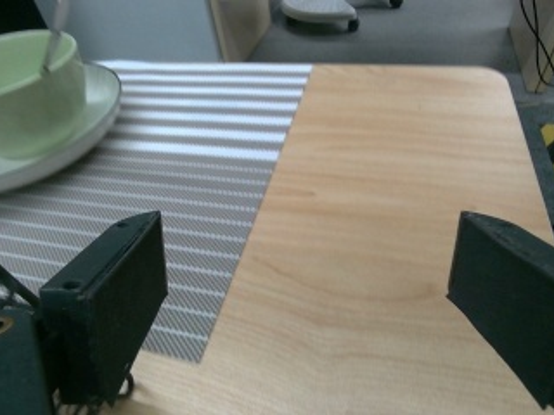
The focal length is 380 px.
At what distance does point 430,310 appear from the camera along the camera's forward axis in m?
0.186

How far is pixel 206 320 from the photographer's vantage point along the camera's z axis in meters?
0.195

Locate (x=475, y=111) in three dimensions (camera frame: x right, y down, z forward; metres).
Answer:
(0.155, -0.075, 0.292)

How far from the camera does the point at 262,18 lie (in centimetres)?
181.1

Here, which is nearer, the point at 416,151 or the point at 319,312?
the point at 319,312

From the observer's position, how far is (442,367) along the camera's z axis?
0.548 feet

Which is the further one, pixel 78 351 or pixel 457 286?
pixel 457 286

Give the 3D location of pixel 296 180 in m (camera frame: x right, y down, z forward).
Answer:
(0.014, -0.018, 0.260)

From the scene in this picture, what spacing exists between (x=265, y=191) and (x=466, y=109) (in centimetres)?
17.4

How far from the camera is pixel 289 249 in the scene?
221mm

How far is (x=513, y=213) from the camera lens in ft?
0.722

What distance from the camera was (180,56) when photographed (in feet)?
5.180

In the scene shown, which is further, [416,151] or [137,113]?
[137,113]

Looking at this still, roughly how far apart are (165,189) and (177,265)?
71 mm

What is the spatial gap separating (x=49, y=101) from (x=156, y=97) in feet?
0.362

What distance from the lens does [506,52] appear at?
148.6cm

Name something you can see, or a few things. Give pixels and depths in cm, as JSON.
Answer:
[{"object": "grey striped placemat", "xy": [196, 165], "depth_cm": 28.5}]

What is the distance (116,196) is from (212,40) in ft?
4.541
